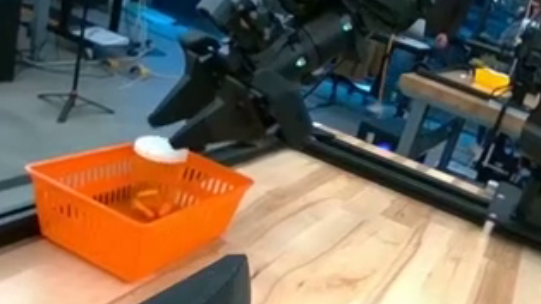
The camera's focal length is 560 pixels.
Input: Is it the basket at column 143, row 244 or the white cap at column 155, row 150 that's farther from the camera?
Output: The white cap
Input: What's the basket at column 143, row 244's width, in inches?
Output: Around 6 in
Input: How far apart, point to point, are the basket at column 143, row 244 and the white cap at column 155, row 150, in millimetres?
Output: Around 116 mm
